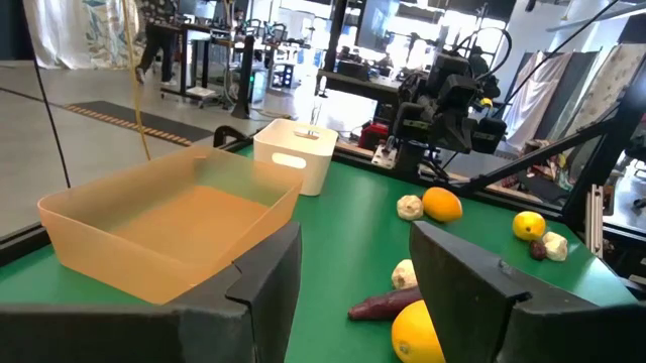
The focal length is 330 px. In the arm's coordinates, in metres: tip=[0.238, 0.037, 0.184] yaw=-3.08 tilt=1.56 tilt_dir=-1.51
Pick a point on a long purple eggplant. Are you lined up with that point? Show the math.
Long purple eggplant: pixel (380, 308)
Going straight down, the gripper lands: below the picture
Gap right in the picture ≈ 0.079 m
Gap up in the picture ≈ 0.172 m
Picture right, in the arm's axes = (cos(yaw), sin(yaw)) = (cos(-3.08), sin(-3.08)) = (-0.998, -0.062)
Picture up, in the arm's axes = (-sin(yaw), cos(yaw)) = (0.062, -0.998)
Move = gap right × picture right + gap up × picture up = 0.079 × (-0.998, -0.062) + 0.172 × (0.062, -0.998) = (-0.068, -0.177) m
New position = tip + move = (0.238, 0.037) + (-0.068, -0.177) = (0.170, -0.140) m
Length of the move = √((-0.068)² + (-0.177)²) = 0.190 m
Lined up (within 0.02 m)? 0.190 ≥ 0.02, so no
